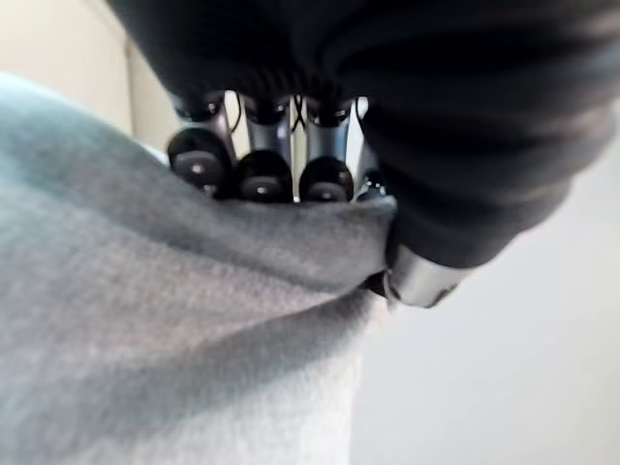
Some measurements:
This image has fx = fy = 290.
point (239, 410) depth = 0.08 m
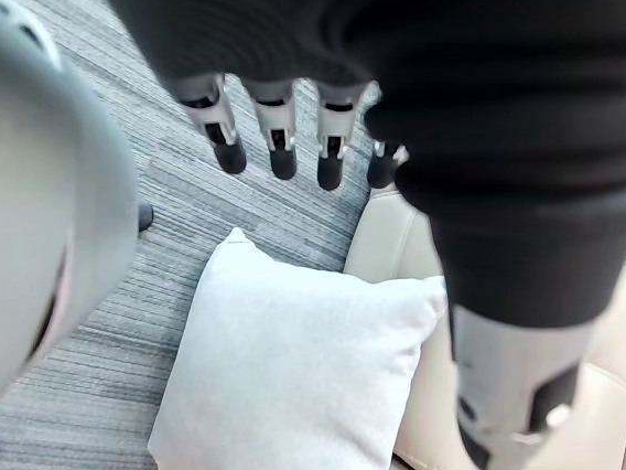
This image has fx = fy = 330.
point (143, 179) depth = 0.51 m
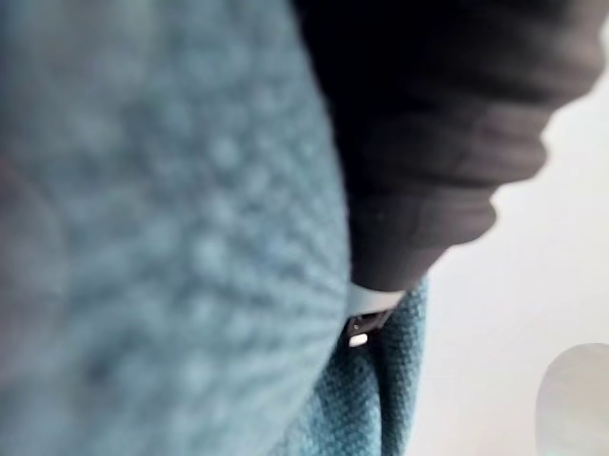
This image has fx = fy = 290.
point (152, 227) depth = 0.04 m
